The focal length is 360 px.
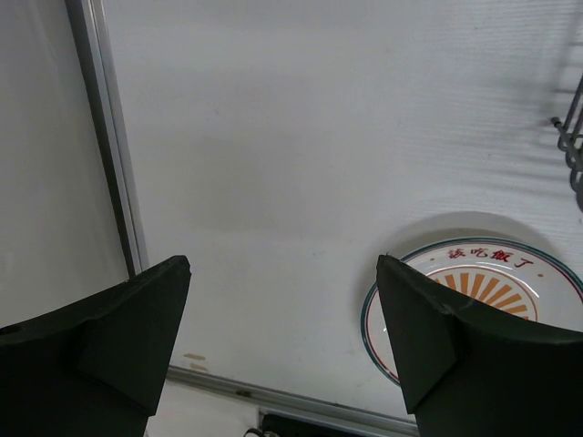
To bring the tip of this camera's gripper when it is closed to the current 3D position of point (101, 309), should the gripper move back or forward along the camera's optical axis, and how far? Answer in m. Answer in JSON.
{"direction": "back", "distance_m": 0.062}

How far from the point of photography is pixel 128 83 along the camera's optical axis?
33.9 centimetres

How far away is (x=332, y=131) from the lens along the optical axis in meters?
0.308

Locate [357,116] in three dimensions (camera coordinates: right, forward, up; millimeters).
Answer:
(53, 298, 89)

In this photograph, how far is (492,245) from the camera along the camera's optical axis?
12.32 inches

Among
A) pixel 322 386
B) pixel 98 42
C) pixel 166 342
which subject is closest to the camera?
pixel 166 342

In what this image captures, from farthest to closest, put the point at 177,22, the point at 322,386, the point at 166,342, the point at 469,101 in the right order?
1. the point at 322,386
2. the point at 177,22
3. the point at 469,101
4. the point at 166,342

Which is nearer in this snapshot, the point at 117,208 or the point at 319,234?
the point at 319,234

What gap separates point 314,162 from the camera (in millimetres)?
324

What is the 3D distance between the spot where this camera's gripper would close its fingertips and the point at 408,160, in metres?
0.197

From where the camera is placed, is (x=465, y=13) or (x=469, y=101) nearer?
(x=465, y=13)

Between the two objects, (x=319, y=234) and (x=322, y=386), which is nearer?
(x=319, y=234)

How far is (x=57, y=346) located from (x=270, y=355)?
15.69 inches

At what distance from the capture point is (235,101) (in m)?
0.319

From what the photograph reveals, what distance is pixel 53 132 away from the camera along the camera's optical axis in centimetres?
37.3

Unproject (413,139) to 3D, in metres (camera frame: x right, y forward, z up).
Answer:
(0.098, 0.294, 0.070)

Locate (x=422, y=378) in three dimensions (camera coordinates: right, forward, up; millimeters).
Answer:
(35, 96, -42)

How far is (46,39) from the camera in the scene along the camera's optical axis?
0.354 metres

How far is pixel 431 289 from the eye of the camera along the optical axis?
0.100 meters

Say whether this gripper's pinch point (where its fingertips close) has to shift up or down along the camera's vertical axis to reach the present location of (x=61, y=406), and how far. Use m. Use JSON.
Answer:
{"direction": "down", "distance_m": 0.020}

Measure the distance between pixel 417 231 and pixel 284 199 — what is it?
128 mm

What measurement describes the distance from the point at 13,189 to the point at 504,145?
0.439 metres

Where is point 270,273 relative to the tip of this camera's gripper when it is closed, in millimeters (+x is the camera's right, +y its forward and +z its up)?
(-20, 239, -38)

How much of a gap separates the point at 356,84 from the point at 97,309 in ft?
0.854

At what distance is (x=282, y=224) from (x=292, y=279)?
6.5cm

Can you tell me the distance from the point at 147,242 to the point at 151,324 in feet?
1.087

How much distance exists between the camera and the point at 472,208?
305mm
